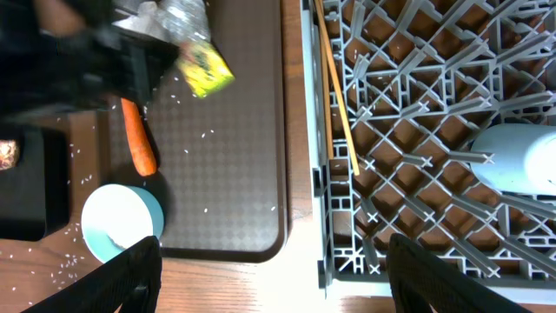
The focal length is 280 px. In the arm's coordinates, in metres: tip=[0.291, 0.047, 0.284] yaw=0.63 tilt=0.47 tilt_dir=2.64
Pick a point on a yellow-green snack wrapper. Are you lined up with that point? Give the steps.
Yellow-green snack wrapper: at (201, 64)
Spot straight below the gripper: (317, 188)
Gap right in the picture ≈ -0.165 m
Gap up in the picture ≈ 0.160 m
Picture right, in the arm's axes = (cos(yaw), sin(yaw)) = (cos(0.63), sin(0.63)) = (0.808, 0.589)
Picture up, in the arm's axes = (-sin(yaw), cos(yaw)) = (-0.589, 0.808)
Move = gap right × picture right + gap up × picture up = -0.165 × (0.808, 0.589) + 0.160 × (-0.589, 0.808) = (-0.228, 0.032) m
Goal = tip + move = (0.291, 0.047) + (-0.228, 0.032) = (0.063, 0.079) m
Distance to move = √((-0.228)² + 0.032²) = 0.230 m
Lined up (within 0.02 m)? 0.230 ≥ 0.02, so no
